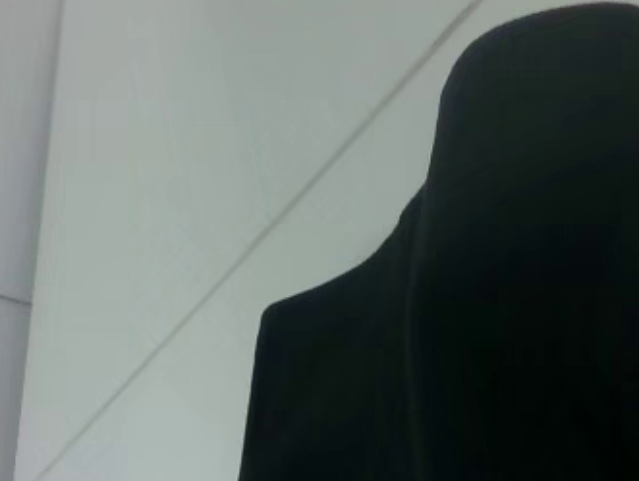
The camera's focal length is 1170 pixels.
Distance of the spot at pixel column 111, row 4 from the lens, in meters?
0.954 meters.
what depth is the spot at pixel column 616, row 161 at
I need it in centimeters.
26.1 centimeters.
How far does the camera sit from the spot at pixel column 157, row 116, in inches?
29.8 inches.
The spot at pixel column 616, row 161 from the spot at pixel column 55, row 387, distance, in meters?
0.627 meters.
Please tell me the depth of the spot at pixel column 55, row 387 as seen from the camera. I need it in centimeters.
82.2 centimeters.
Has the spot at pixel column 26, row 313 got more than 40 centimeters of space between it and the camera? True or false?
True.
